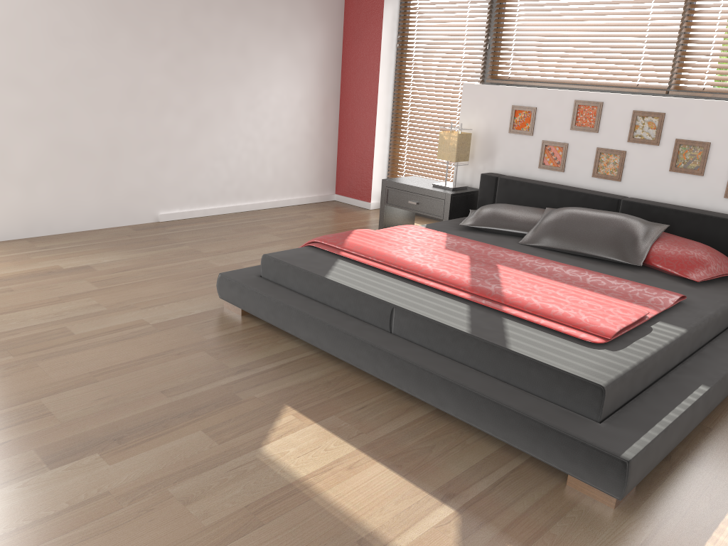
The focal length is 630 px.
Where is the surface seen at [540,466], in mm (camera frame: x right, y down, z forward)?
(593, 651, 2117)

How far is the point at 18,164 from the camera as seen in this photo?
4.19m

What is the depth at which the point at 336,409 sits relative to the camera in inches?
94.1

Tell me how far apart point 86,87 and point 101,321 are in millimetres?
2116

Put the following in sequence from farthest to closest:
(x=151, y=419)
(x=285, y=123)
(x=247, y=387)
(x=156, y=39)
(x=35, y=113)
(x=285, y=123) → (x=156, y=39) → (x=35, y=113) → (x=247, y=387) → (x=151, y=419)

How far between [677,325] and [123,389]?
2244 millimetres

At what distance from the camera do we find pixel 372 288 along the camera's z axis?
281cm

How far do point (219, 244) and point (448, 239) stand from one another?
1.75m

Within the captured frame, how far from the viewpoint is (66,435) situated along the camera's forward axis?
2119 mm

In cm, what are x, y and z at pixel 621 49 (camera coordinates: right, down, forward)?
(178, -154, 435)

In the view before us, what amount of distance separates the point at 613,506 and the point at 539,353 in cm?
55

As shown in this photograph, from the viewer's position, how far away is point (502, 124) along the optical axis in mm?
4717

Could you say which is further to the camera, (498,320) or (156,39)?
(156,39)

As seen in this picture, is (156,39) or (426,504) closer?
(426,504)

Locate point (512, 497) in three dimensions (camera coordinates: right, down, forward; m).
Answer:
(0.46, 0.69, 1.95)

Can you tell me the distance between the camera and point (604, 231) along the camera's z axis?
138 inches

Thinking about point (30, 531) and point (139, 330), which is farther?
point (139, 330)

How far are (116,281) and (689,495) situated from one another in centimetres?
301

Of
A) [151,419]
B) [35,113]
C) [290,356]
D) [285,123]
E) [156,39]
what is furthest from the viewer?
[285,123]

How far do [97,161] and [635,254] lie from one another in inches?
144

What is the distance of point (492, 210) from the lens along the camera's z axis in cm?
405

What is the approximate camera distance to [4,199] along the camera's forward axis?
4.18 metres

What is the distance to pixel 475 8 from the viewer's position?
16.4 feet
